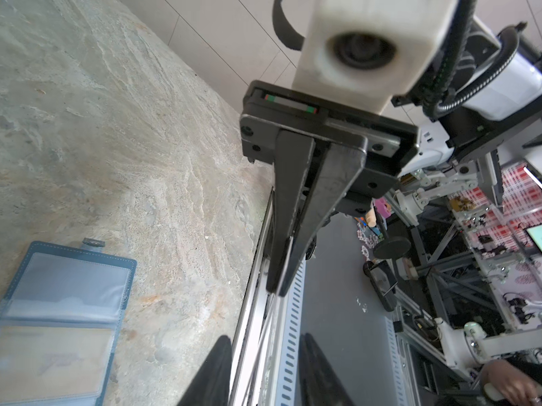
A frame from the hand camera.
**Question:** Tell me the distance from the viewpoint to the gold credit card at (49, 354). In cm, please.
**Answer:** 20.2 cm

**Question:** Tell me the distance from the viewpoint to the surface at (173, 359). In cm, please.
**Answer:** 27.6 cm

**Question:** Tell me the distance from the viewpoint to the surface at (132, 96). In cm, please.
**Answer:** 43.0 cm

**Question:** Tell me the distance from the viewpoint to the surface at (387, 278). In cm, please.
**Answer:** 73.5 cm

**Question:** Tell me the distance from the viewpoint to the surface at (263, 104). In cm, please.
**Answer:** 13.1 cm

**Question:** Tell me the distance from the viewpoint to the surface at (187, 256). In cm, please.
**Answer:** 35.3 cm

